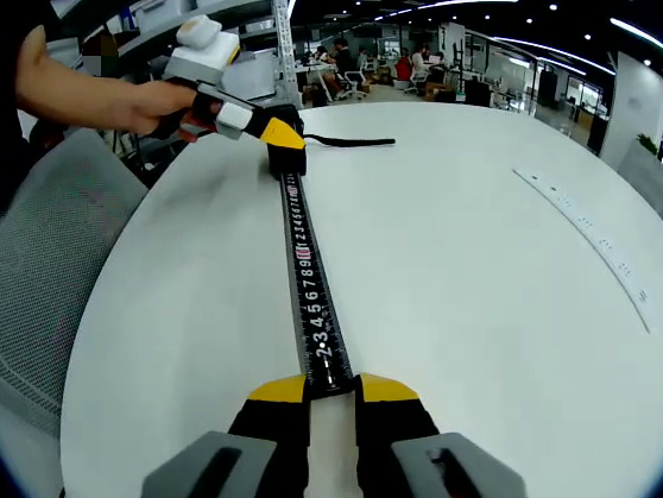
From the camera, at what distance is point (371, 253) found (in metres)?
0.191

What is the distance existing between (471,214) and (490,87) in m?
5.506

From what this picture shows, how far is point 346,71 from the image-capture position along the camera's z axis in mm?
3528

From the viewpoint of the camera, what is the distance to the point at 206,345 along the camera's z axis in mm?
144

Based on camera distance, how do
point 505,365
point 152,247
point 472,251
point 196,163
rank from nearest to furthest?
point 505,365 < point 472,251 < point 152,247 < point 196,163

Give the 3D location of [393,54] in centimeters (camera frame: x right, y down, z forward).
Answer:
(133.7, -430.6, 418.3)

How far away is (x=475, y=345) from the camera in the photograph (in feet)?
0.420

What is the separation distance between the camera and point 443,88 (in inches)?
139.84

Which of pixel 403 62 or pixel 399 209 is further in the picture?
pixel 403 62

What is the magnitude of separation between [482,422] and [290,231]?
0.627 ft

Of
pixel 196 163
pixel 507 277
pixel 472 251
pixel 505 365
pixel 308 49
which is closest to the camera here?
pixel 505 365

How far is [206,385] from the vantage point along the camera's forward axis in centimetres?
12.4

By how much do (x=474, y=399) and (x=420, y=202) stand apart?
185mm

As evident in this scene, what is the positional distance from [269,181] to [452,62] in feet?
18.561

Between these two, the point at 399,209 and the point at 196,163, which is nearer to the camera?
the point at 399,209

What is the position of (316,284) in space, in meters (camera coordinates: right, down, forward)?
(-0.010, 0.023, 0.161)

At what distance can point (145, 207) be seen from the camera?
0.306m

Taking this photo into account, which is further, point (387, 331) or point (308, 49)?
point (308, 49)

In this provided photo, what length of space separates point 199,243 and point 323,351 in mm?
172

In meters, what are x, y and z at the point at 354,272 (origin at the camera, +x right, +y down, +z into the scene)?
(0.017, 0.017, 0.179)

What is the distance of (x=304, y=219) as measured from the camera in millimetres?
215

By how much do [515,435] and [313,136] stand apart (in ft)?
1.396

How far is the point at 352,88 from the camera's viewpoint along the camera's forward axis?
3.753 m
